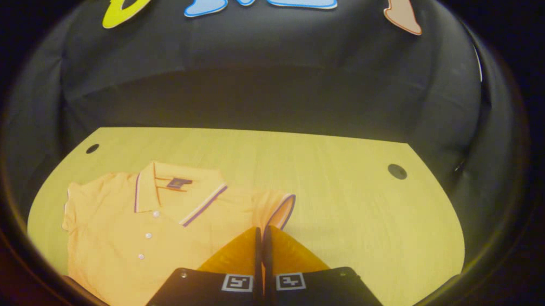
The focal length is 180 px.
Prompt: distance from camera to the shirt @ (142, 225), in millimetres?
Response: 179 millimetres

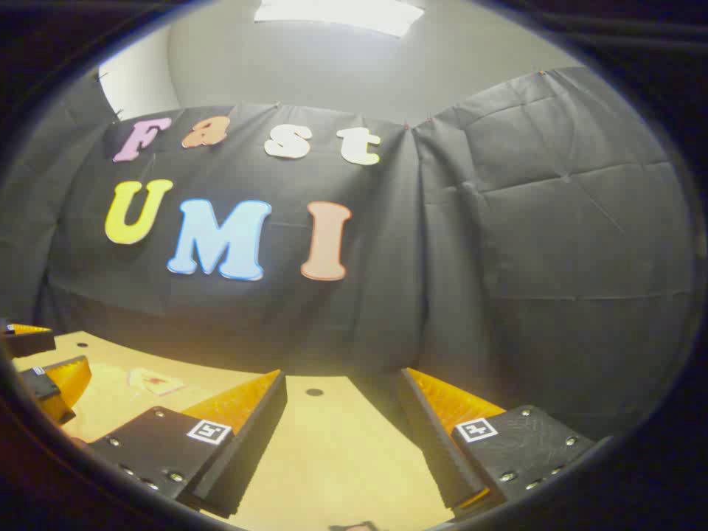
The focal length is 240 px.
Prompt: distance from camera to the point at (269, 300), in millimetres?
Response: 724 millimetres

